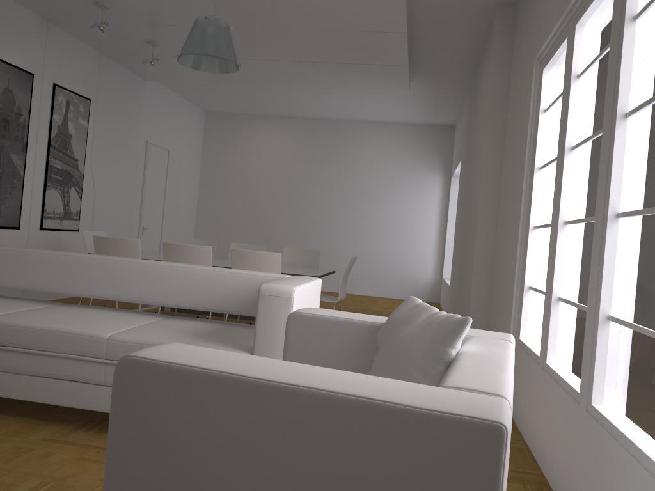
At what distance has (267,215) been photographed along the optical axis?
11717 mm

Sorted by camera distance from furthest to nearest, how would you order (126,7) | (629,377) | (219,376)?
(126,7) > (629,377) > (219,376)

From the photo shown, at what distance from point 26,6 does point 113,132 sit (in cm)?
227

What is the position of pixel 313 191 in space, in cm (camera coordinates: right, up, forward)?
(-29, 86, 1158)

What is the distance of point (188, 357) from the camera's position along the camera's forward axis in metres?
1.16

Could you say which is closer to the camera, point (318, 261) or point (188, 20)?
point (188, 20)

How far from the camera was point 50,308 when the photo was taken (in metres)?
3.44

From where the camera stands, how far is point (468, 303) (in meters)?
5.62

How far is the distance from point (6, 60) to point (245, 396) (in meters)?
6.32

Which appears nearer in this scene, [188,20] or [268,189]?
[188,20]

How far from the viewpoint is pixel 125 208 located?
28.7ft

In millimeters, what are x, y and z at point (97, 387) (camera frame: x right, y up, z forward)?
(-1163, -780, 2869)

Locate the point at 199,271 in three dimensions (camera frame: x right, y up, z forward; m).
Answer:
(-0.78, -0.23, 3.47)

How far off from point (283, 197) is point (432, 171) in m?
3.05

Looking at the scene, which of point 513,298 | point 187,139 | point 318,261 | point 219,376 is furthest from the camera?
point 187,139

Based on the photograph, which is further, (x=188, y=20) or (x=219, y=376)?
(x=188, y=20)

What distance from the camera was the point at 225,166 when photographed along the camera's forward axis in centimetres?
1188

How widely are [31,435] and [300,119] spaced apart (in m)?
9.49

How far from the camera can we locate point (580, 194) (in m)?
2.86

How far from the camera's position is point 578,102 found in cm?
305

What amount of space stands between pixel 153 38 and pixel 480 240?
4.58 meters

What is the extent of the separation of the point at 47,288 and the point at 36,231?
11.8 feet

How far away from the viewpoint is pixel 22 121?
6.33 metres
